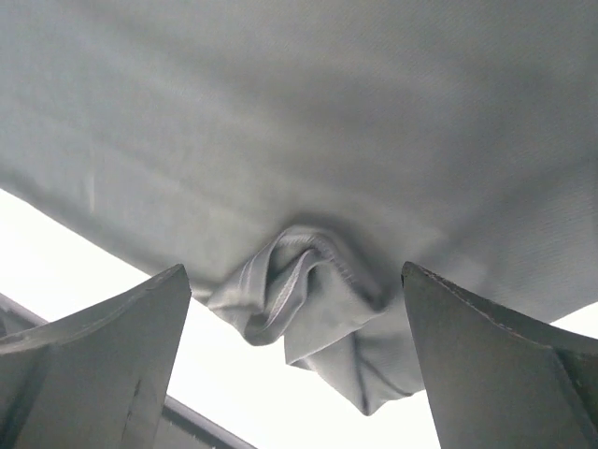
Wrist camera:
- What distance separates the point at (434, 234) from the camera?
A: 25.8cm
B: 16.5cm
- B: 16.5cm
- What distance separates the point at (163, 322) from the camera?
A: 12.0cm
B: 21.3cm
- A: 12.0cm
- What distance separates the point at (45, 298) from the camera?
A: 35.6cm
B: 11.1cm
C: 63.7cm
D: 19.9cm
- A: 35.6cm
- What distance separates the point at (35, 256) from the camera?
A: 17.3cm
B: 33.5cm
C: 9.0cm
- B: 33.5cm
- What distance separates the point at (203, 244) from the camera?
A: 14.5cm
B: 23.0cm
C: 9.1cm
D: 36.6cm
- B: 23.0cm
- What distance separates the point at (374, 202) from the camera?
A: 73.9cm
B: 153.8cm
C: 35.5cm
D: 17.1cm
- D: 17.1cm
